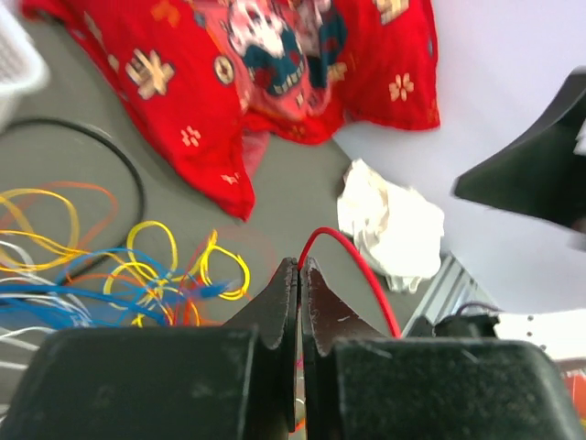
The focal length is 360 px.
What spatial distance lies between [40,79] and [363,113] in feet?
1.715

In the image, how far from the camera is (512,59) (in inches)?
23.14

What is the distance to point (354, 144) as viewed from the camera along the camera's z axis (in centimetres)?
80.9

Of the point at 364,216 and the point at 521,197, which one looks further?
the point at 364,216

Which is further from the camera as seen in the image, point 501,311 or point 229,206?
point 501,311

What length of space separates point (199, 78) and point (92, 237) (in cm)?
24.1

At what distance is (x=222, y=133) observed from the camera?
0.522 meters

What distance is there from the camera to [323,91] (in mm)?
666

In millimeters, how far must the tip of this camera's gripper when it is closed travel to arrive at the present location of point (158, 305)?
304

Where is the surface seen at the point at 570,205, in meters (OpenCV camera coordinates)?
(0.177, -0.010, 0.228)

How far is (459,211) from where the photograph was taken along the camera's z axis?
2.422 feet

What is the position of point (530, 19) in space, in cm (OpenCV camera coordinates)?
(36.5, -31.4, 55.4)

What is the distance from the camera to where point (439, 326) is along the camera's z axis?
47.4 centimetres

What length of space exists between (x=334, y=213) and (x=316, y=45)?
0.956 feet

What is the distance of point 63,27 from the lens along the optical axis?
532mm

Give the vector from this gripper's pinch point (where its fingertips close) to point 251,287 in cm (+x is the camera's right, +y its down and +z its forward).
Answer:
(-6.3, 7.0, 32.7)

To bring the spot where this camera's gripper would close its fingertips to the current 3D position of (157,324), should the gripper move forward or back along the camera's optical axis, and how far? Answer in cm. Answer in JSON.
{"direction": "forward", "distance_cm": 23.8}

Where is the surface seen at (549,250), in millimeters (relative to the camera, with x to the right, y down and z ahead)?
(472, 56, 662)

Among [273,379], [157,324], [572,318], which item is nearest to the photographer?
[273,379]

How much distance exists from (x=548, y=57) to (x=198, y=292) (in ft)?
2.081

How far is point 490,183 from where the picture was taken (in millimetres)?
224

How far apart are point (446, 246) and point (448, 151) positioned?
210 millimetres

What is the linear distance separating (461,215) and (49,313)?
2.324 ft

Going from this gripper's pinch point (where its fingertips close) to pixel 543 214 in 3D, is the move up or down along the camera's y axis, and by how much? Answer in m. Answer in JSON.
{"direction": "up", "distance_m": 0.024}

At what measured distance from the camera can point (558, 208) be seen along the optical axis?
235 millimetres

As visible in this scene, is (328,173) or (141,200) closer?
(141,200)

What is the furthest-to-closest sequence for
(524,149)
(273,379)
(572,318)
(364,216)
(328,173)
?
1. (328,173)
2. (364,216)
3. (572,318)
4. (524,149)
5. (273,379)
